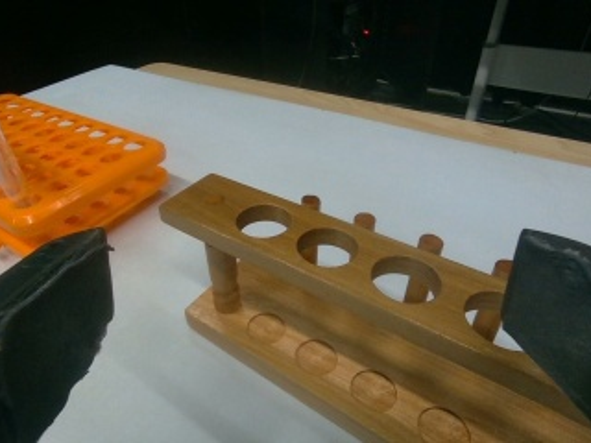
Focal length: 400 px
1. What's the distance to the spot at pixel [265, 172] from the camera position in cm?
35.8 cm.
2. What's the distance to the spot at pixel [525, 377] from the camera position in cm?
10.9 cm.
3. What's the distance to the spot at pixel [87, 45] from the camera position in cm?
125.5 cm.
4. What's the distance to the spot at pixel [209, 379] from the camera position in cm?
19.9 cm.
